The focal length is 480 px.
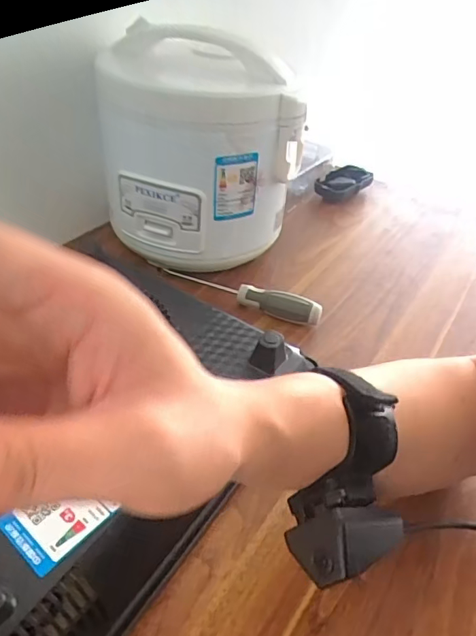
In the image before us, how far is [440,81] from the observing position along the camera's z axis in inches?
18.08

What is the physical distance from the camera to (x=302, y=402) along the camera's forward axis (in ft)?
0.709

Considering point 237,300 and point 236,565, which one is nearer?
point 236,565

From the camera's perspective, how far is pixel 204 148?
0.481 meters

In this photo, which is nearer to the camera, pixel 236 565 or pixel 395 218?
pixel 236 565

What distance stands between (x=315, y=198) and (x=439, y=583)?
0.547 metres

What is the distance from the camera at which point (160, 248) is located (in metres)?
0.514

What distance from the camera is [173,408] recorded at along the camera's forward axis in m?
0.139

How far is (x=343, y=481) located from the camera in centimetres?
24.3

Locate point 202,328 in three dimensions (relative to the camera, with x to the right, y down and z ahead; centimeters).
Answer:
(-3.2, 0.9, 42.5)

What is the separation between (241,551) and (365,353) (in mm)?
235

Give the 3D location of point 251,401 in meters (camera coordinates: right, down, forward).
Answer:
(0.006, 0.034, 0.194)

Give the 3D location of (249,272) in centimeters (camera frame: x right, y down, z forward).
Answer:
(1.3, -5.4, 56.7)

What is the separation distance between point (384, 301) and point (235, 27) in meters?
0.326

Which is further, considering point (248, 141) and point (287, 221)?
point (287, 221)

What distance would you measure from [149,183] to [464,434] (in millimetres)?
355

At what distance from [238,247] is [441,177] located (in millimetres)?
375

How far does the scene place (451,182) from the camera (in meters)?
0.702

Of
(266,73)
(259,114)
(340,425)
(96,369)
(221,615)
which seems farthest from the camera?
(266,73)

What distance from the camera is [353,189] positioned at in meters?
0.735

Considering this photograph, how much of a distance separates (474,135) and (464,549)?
479 mm

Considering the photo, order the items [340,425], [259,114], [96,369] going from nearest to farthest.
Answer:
[96,369], [340,425], [259,114]

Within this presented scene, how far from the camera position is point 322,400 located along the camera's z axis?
22.6 cm
